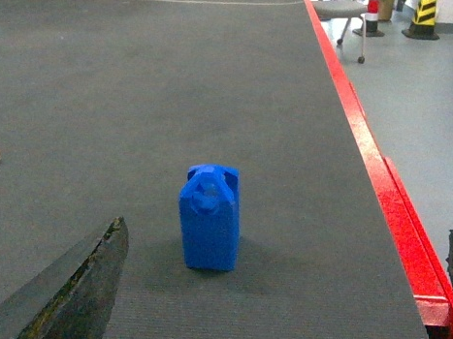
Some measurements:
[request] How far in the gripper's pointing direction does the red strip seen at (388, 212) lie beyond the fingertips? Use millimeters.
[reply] The red strip seen at (388, 212): 256 mm.
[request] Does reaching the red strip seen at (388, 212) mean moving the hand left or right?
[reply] From what I can see, right.
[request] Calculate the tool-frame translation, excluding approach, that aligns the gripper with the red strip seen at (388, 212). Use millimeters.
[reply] It's 140 mm to the right and 227 mm down.
